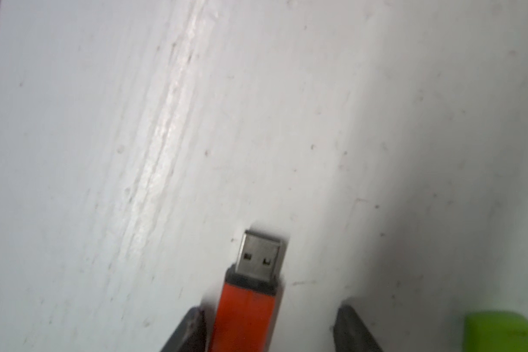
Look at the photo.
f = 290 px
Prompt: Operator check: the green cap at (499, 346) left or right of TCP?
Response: right

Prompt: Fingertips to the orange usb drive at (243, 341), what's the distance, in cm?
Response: 1.0

